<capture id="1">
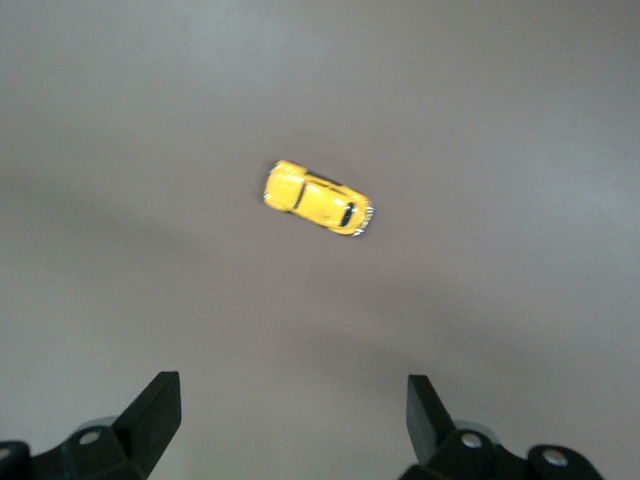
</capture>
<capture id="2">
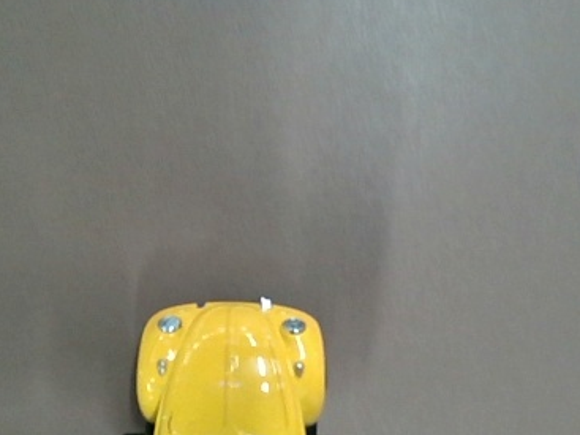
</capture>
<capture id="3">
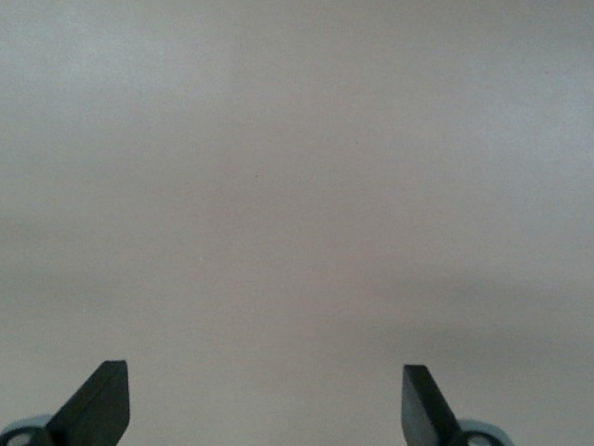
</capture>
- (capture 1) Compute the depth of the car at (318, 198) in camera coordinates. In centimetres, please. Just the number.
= 37
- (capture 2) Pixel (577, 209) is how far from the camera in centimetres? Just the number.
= 17
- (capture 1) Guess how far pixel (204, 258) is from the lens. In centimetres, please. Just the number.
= 42
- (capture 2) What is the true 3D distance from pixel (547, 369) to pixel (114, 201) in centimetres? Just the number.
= 13
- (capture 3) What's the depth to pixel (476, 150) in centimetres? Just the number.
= 57
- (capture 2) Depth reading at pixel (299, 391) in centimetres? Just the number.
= 14
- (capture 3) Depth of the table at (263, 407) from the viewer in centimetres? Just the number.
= 63
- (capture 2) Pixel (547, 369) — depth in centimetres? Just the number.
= 17
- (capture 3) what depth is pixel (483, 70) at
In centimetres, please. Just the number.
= 55
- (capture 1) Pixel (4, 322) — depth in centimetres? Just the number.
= 45
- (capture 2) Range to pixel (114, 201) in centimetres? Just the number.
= 16
